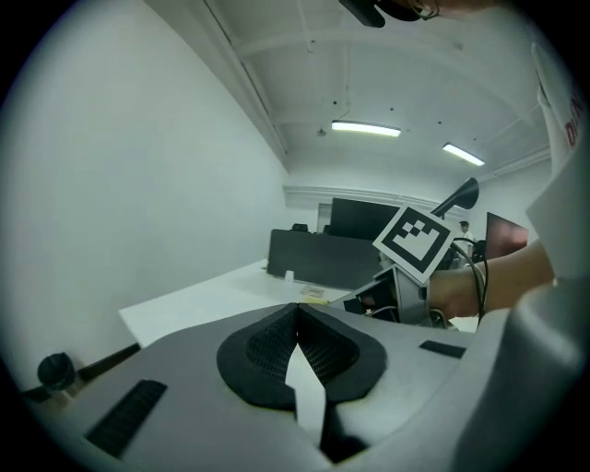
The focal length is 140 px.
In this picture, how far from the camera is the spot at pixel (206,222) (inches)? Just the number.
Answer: 48.7
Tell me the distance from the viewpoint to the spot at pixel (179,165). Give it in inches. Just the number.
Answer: 33.4
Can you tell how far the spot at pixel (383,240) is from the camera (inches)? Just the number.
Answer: 5.2
